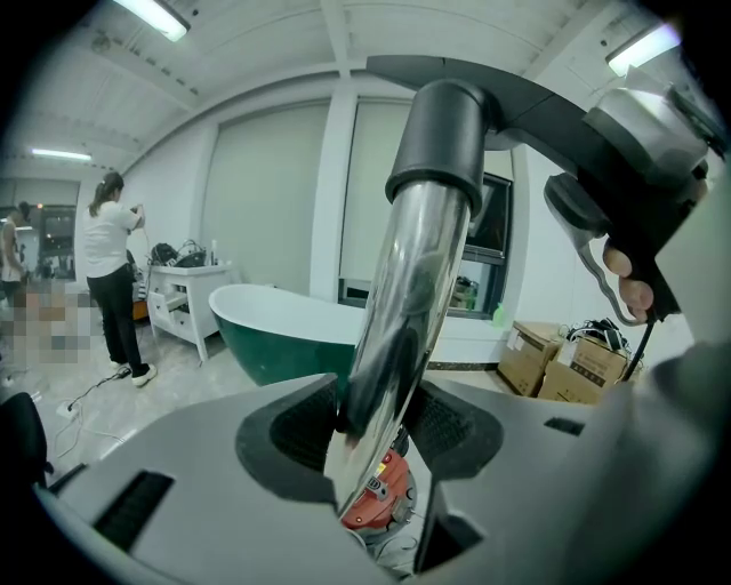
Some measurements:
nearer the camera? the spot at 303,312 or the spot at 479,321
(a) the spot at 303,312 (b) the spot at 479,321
a
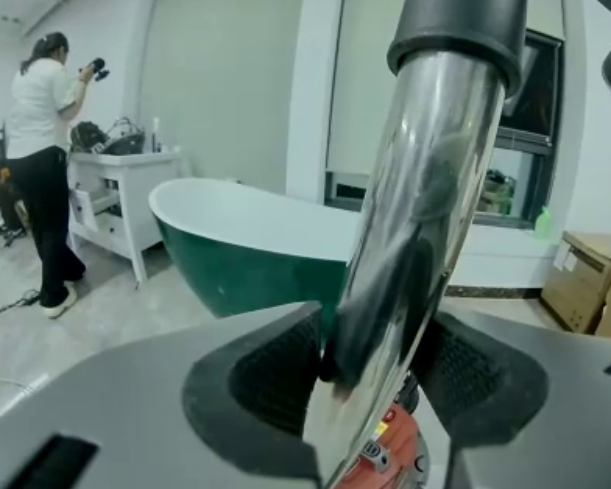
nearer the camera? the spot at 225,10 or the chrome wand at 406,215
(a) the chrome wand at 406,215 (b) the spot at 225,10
a
